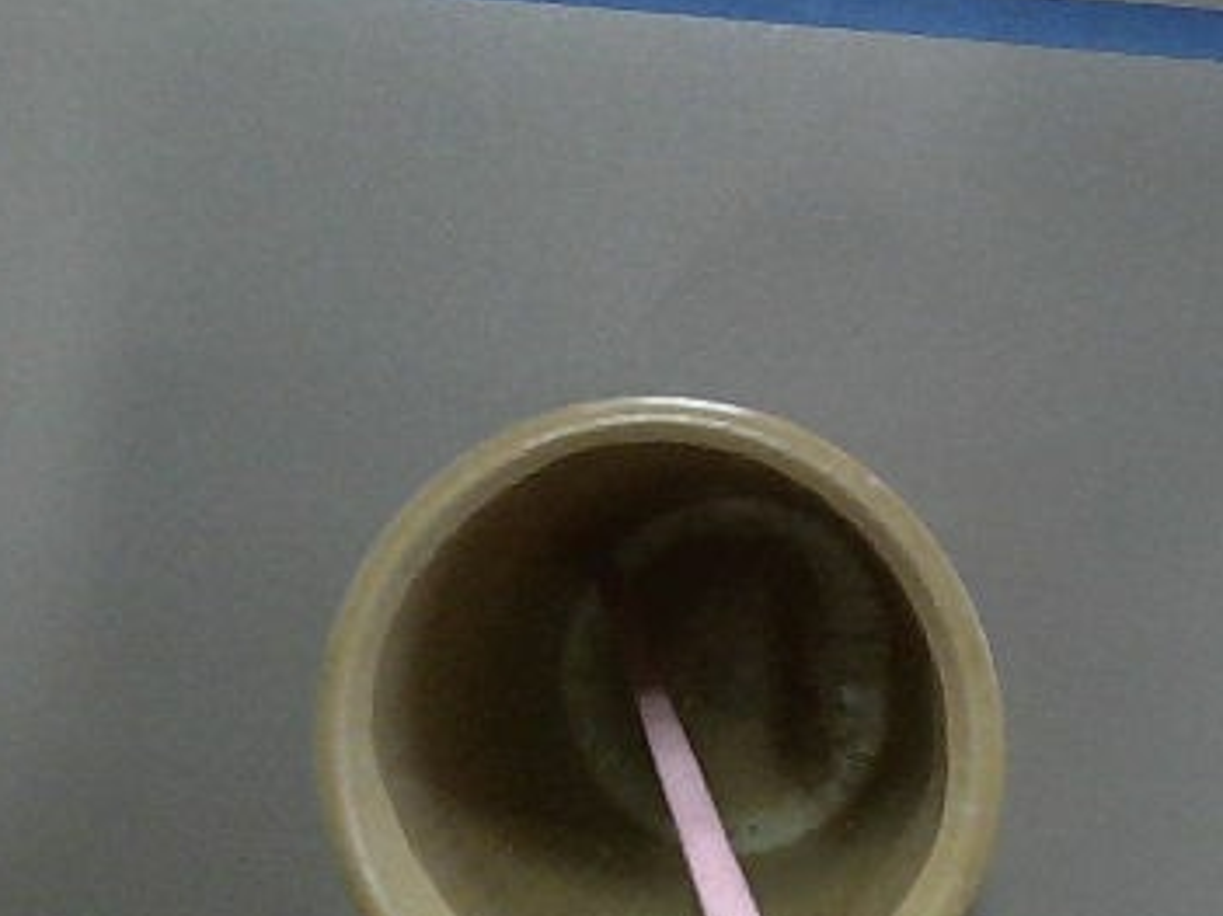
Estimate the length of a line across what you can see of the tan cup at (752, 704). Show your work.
True size ≈ 8.2 cm
Opposite edges: (348, 875), (973, 611)
Size in the image = √((973 − 348)² + (875 − 611)²) = 678 px
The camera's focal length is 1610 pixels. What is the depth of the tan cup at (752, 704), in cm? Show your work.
Distance from the camera = focal length × true size / size in the image = 1610 × 8.2 / 678 = 19.5 cm
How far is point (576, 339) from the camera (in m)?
0.32
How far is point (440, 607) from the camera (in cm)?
21.5
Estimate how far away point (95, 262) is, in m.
0.33
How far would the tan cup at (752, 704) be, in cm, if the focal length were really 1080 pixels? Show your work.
Distance from the camera = focal length × true size / size in the image = 1080 × 8.2 / 678 = 13.1 cm
